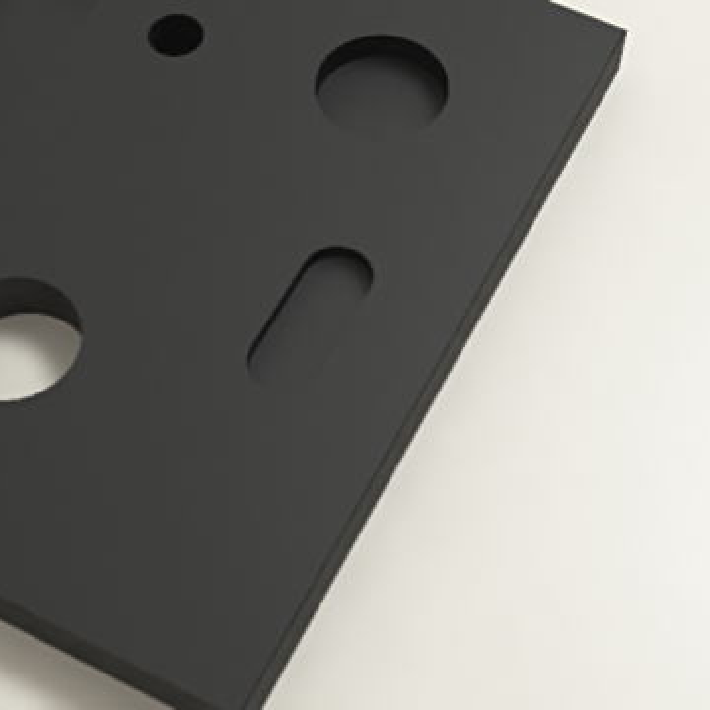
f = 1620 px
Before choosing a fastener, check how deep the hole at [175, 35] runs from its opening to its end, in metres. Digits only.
0.011
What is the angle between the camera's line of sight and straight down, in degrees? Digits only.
30
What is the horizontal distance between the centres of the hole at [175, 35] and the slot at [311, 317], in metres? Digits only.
0.084
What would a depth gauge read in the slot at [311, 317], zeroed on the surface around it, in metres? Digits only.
0.004
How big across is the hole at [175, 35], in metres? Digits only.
0.013
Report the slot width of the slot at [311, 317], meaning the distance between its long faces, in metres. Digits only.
0.016
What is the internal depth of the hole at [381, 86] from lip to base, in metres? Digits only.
0.008
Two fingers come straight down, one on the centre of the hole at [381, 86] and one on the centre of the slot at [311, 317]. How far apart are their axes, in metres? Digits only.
0.064
